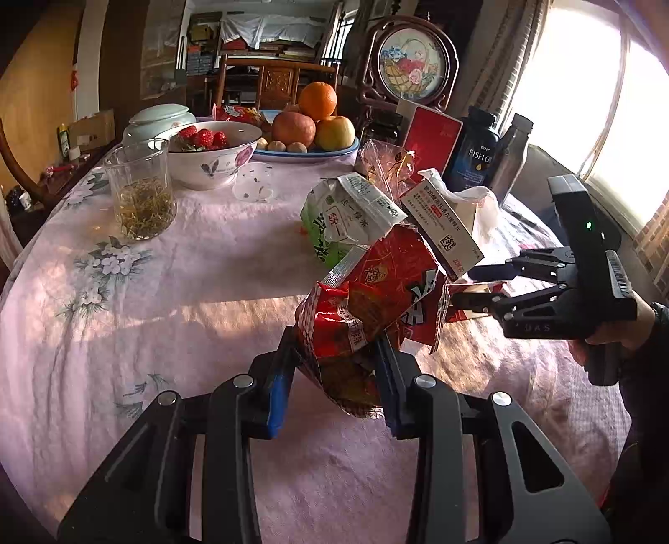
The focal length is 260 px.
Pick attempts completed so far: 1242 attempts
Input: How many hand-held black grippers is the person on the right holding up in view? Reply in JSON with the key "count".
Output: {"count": 1}
Input: The steel flask at (508, 155) is less than 180 mm from camera, true? Reply YES or NO.
Output: NO
Input: Ranking the fruit plate at (310, 126) and the pink tablecloth at (167, 293) by distance from the camera, which comes out farther?
Output: fruit plate
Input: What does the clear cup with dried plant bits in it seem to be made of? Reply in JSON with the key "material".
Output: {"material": "glass"}
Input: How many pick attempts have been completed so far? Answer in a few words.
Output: 1242 attempts
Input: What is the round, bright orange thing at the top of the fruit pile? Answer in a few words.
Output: An orange
